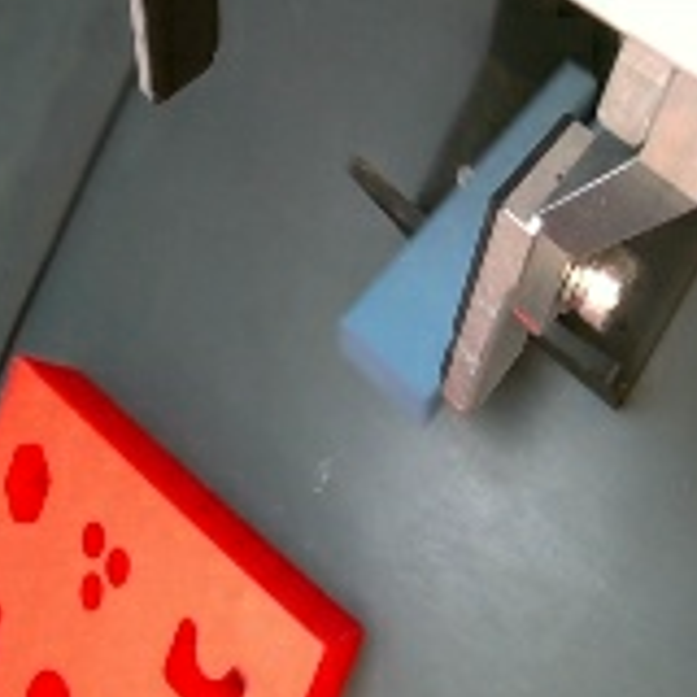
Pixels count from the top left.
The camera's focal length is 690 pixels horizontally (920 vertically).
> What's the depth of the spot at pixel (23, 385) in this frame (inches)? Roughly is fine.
~15in
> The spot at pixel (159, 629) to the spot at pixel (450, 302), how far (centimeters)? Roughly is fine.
~19cm
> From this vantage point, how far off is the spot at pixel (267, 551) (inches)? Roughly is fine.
~14in
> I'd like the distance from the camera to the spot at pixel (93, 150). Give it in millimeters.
~441mm
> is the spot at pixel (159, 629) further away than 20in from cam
no
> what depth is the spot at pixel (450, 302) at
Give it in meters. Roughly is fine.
~0.25m
